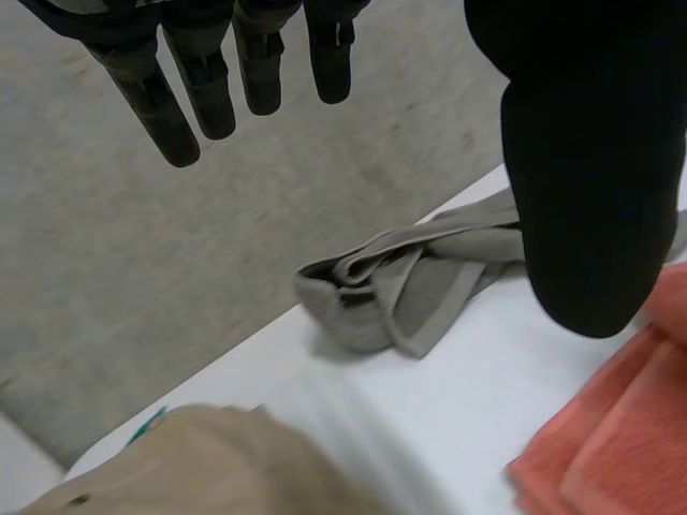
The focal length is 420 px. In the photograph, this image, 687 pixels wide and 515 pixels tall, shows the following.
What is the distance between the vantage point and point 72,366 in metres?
0.553

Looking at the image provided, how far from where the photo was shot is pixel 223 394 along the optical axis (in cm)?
52.1

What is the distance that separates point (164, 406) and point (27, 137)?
375 millimetres

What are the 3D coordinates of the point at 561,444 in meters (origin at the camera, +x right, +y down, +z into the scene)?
(0.128, 0.108, 0.246)

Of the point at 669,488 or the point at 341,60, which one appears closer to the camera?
the point at 341,60

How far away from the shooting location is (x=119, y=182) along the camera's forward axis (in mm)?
535

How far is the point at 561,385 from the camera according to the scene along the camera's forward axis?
302 millimetres

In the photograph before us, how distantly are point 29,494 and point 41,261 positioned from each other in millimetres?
272

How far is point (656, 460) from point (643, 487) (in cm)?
1.8

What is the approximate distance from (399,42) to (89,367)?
0.646 m

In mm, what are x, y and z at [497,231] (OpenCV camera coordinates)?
(155, -30, 427)

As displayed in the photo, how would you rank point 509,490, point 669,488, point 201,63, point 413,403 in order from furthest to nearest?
point 413,403
point 509,490
point 669,488
point 201,63

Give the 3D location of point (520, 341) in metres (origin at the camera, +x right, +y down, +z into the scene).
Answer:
(0.148, 0.068, 0.353)

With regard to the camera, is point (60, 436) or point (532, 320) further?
point (60, 436)

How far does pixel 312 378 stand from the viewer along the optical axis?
44.6 cm

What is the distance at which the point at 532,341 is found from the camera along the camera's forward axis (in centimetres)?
34.8

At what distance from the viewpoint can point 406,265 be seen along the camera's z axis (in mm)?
439

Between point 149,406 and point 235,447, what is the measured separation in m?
0.358

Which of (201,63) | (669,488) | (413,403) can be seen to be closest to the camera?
(201,63)

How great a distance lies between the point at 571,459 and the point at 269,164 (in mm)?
501

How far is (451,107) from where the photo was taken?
69.2cm

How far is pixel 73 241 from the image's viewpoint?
20.74 inches

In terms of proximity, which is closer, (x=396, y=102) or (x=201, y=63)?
(x=201, y=63)
